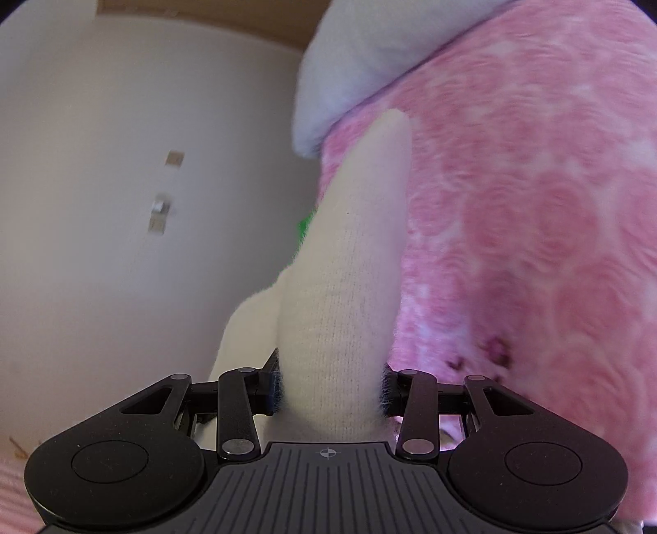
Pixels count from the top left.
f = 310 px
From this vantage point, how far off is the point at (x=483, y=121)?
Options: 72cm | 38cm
38cm
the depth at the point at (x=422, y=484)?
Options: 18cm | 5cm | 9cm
5cm
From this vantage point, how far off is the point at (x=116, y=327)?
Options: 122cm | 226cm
122cm
